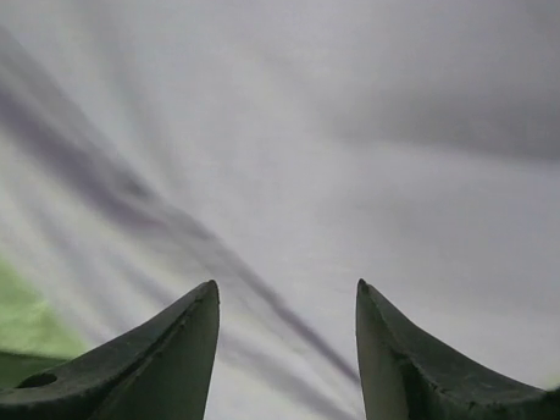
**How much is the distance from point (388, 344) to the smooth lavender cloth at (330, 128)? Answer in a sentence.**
It's about 13.1 cm.

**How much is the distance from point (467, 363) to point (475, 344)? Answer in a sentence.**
It's about 18.5 cm.

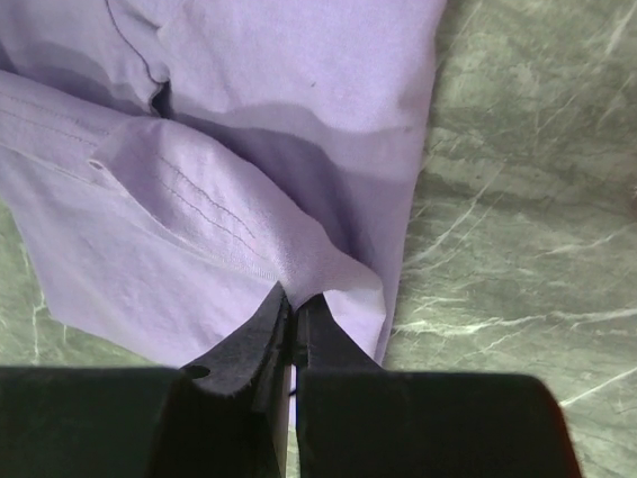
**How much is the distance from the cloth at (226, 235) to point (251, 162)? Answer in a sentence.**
It's about 3.5 cm.

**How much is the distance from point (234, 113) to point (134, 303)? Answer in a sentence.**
It's about 12.7 cm.

